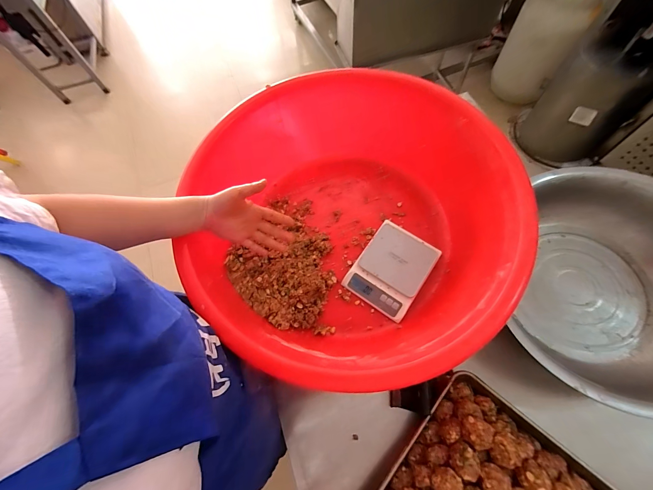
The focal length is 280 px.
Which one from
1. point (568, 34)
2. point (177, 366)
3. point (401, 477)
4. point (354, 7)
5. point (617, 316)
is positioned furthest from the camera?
point (568, 34)

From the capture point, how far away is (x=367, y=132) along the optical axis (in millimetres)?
725

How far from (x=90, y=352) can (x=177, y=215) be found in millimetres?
332

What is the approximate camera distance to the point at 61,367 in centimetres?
17.6

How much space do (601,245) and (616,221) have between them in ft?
0.214

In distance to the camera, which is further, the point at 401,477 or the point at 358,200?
the point at 358,200

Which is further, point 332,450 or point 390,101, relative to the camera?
point 390,101

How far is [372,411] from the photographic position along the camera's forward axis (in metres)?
0.545

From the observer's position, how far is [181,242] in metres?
0.494

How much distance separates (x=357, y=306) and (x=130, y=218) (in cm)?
44.9

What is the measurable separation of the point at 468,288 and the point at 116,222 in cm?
60.3

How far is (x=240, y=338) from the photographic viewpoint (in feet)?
1.409

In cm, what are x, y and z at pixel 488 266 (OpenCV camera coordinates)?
(29.0, 3.8, 50.6)

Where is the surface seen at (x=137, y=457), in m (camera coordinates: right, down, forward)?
(-0.115, 0.129, 0.172)

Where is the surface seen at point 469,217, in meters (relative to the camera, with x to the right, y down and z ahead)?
(0.303, -0.058, 0.601)

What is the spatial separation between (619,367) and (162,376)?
76.7cm

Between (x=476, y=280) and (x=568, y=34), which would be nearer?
(x=476, y=280)

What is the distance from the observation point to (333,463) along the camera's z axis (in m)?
0.514

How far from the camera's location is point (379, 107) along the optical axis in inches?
26.55

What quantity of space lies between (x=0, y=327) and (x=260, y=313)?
384 millimetres

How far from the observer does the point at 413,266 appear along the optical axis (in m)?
0.615

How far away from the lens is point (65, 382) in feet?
0.568

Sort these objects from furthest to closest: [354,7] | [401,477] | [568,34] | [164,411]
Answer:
[568,34] → [354,7] → [401,477] → [164,411]
